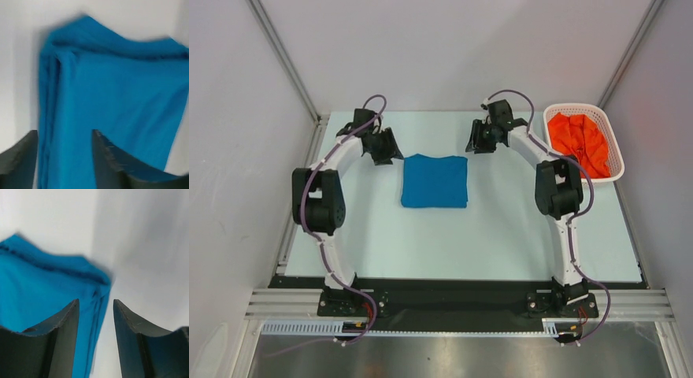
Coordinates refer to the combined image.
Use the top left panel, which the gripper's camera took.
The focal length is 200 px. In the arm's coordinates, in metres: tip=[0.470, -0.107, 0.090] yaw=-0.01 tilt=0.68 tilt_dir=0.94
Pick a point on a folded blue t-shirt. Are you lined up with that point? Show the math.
Folded blue t-shirt: at (117, 93)
Spot straight below the gripper: (33, 104)
Gap right in the picture ≈ 0.092 m
Gap up in the picture ≈ 0.006 m
Picture right, in the arm's axes = (cos(yaw), sin(yaw)) = (cos(-0.01), sin(-0.01)) = (1.000, -0.010)
Picture up, in the arm's axes = (-sin(yaw), cos(yaw)) = (0.010, 1.000)
Move = gap right × picture right + gap up × picture up = 0.092 × (1.000, -0.010) + 0.006 × (0.010, 1.000) = (0.092, 0.005) m
Target = tip + move = (0.470, -0.107) + (0.092, 0.005) = (0.562, -0.102) m
Length of the move = √(0.092² + 0.005²) = 0.092 m
Lined up (within 0.02 m)? 0.092 ≥ 0.02, so no
